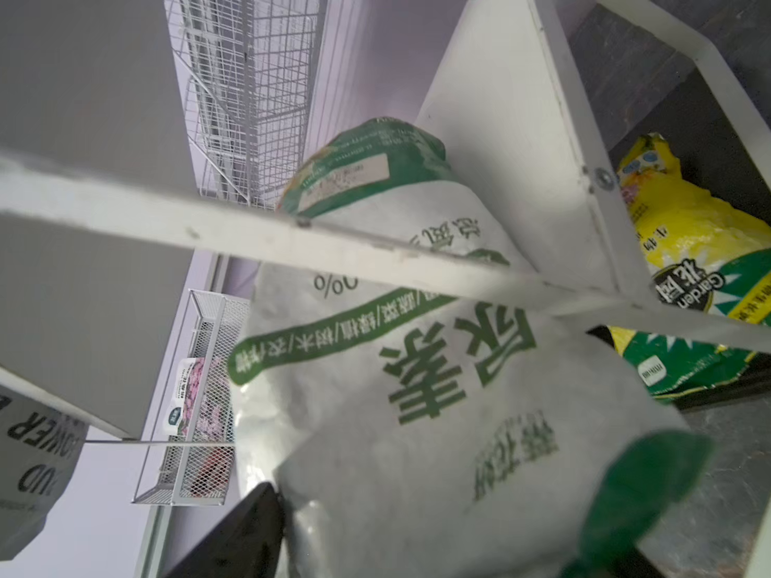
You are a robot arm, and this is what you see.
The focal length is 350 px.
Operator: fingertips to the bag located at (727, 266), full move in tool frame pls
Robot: right by 158 mm, then up by 25 mm, then forward by 105 mm
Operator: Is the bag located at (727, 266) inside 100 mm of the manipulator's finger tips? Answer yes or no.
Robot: no
